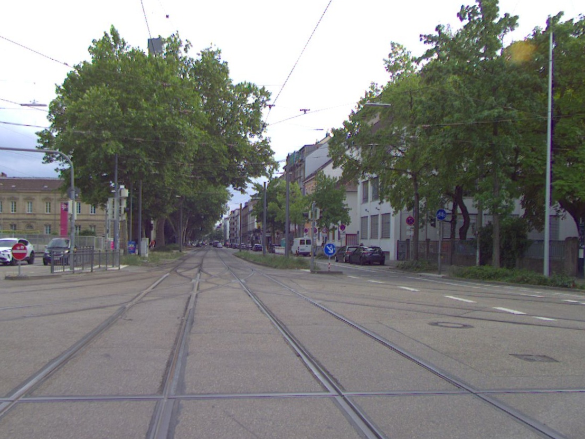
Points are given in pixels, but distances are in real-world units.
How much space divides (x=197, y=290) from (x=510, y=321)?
26.5 feet

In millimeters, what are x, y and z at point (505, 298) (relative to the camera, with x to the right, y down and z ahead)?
(5639, 2076, 15162)

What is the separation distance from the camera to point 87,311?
1005 cm

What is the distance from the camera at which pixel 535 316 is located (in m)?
11.6

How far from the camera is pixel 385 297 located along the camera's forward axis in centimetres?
1468

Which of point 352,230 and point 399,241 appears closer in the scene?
point 399,241

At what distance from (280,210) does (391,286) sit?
55.8 m

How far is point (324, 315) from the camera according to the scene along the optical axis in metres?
10.6

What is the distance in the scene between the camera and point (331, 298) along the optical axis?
45.1ft

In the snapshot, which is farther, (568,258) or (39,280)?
(568,258)

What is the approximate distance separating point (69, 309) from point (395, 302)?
772cm

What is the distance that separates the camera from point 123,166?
3549 cm

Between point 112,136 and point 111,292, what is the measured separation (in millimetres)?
19690

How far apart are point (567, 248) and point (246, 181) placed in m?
33.8

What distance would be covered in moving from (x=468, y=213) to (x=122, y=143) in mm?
25814

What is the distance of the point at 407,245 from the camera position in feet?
156

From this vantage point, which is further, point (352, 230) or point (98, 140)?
point (352, 230)

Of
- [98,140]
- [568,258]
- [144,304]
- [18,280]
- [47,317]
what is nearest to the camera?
[47,317]

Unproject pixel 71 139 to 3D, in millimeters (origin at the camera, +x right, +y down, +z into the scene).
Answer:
(-14428, -5094, 32693)

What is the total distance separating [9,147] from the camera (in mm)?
22813

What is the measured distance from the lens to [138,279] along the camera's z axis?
1806cm

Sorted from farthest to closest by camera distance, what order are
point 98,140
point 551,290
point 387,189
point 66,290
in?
point 387,189 > point 98,140 > point 551,290 > point 66,290

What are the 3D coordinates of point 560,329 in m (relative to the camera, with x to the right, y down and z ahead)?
(4.58, 1.86, 9.88)
